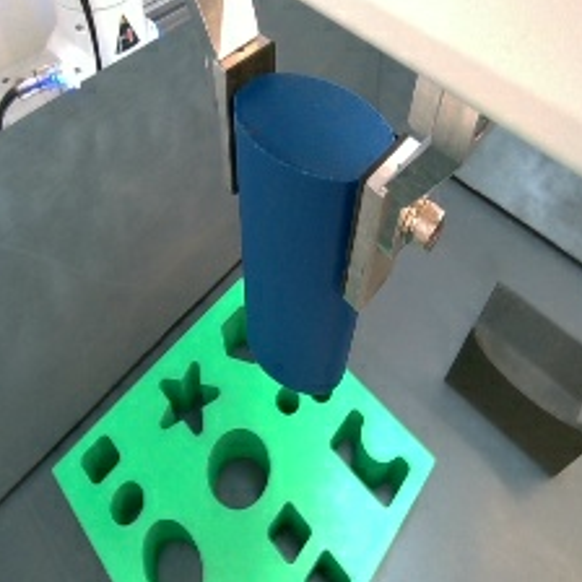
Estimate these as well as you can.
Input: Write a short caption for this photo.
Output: Gripper holding a blue peg above a green shape-sorting board
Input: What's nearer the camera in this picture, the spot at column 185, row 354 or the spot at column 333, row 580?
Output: The spot at column 333, row 580, I think.
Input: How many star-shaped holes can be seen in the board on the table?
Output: One star-shaped hole
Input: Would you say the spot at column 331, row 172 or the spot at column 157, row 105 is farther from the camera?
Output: The spot at column 157, row 105 sits farther back.
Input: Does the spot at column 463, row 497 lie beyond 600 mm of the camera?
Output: no
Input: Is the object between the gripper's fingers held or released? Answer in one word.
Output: Held
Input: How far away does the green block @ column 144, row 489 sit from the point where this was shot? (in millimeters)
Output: 320 mm from the camera.
